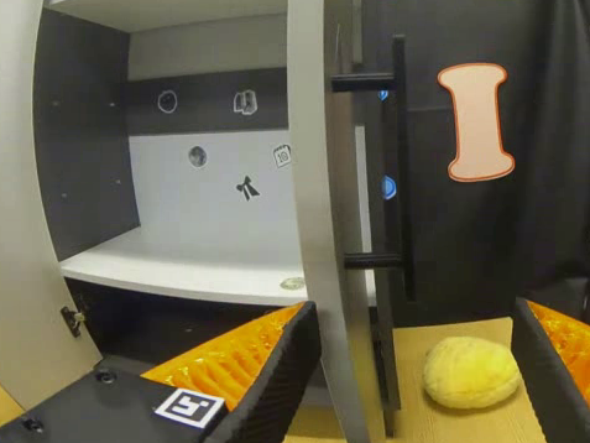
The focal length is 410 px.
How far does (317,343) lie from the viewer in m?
0.175

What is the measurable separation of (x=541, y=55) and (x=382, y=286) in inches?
28.55

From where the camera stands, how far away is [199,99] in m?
0.666

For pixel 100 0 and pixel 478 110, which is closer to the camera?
pixel 100 0

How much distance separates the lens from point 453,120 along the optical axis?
0.788 metres

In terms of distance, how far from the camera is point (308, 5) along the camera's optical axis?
135 mm

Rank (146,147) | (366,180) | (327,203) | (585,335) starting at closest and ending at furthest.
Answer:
(585,335) < (327,203) < (366,180) < (146,147)

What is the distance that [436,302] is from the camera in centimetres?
92.2

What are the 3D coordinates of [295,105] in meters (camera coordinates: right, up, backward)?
(-0.001, 0.050, -0.150)

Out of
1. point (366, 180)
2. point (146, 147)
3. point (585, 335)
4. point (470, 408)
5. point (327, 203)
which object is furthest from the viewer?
point (146, 147)

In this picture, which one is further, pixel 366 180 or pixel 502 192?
pixel 502 192

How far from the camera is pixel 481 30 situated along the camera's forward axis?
0.716 metres

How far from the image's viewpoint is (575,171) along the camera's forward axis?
2.403ft

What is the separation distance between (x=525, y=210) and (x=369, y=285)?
0.588m

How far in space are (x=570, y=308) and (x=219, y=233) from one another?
872mm

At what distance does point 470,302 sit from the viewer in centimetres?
90.6

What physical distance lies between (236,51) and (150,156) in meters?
0.273

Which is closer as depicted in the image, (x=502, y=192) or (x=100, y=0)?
(x=100, y=0)

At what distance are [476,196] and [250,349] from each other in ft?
2.692

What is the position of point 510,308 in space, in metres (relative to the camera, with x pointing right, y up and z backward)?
(0.519, -0.277, -0.888)

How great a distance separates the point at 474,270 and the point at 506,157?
317mm

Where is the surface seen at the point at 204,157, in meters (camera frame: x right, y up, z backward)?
(-0.165, 0.120, -0.695)

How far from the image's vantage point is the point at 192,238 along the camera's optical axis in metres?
0.721
